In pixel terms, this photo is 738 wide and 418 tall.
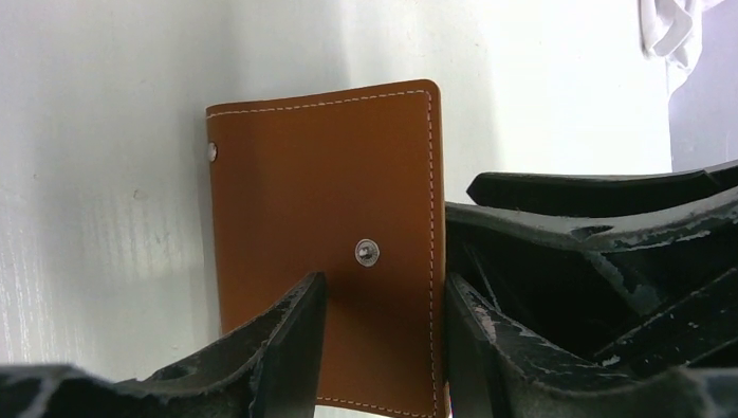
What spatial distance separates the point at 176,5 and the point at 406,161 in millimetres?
100

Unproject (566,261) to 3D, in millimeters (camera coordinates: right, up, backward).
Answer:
(50, -13, -112)

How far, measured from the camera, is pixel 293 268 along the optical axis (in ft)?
0.487

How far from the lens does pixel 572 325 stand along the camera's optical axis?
115 mm

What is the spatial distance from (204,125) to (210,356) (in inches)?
4.13

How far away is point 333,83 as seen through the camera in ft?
0.671

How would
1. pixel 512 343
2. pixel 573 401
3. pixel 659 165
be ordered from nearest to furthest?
1. pixel 573 401
2. pixel 512 343
3. pixel 659 165

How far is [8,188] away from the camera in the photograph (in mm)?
130

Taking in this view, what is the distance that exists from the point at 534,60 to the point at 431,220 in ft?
0.774

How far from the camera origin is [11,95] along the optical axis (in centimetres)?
13.2

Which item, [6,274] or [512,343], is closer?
[512,343]

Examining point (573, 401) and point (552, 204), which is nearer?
point (573, 401)

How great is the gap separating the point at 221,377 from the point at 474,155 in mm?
222

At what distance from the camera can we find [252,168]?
0.501 feet

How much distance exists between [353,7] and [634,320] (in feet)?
0.586

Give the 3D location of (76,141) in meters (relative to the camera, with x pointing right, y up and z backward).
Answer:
(-0.088, 0.020, -0.141)

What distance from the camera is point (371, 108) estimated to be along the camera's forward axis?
5.41 inches

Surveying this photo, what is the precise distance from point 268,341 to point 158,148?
95 mm

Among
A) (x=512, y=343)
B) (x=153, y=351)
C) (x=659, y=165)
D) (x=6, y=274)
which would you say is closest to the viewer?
(x=512, y=343)

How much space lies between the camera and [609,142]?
0.397 m

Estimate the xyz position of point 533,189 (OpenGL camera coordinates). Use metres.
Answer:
(0.062, 0.007, -0.170)

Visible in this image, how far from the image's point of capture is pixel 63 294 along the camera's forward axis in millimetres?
136

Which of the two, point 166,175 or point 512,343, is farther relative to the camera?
point 166,175
